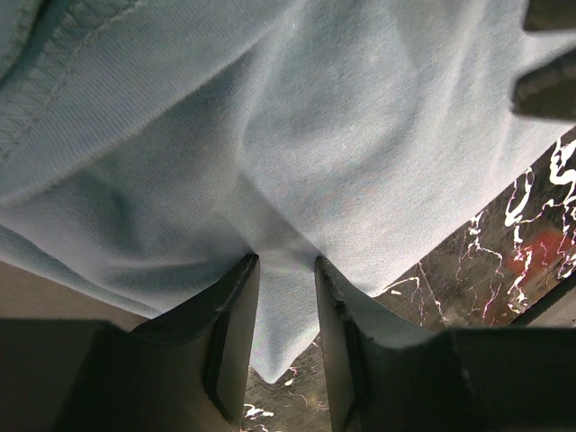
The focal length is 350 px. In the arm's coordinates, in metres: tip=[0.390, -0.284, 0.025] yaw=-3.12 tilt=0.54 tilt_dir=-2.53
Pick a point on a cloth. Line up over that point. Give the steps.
Cloth: pixel (183, 137)
Spot straight below the gripper: (284, 264)
Offset right in the image ≈ -0.035 m
Offset up in the image ≈ 0.064 m
Image right, in the arm's axes = (cos(yaw), sin(yaw)) = (cos(-3.12), sin(-3.12)) = (-1.000, -0.022)
Image up, in the arm's axes = (-sin(yaw), cos(yaw)) = (0.022, -1.000)
Move = offset right · image right + offset up · image up = -0.035 · (-1.000, -0.022) + 0.064 · (0.022, -1.000) = (0.036, -0.063) m
Target = tip + move = (0.390, -0.284) + (0.036, -0.063) = (0.426, -0.347) m
Distance to move = √(0.036² + (-0.063)²) = 0.073 m
Lined up to begin with (within 0.02 m)? 0.073 ≥ 0.02, so no
